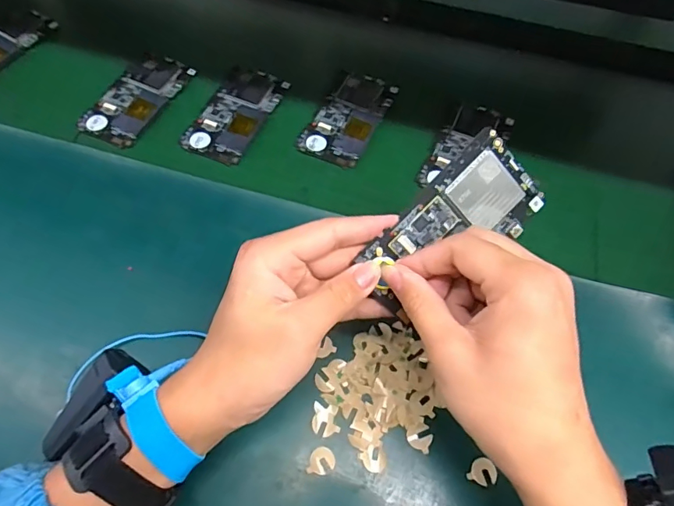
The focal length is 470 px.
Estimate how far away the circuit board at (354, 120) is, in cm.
47.9
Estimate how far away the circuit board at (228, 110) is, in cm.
47.5
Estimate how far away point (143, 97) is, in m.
0.479
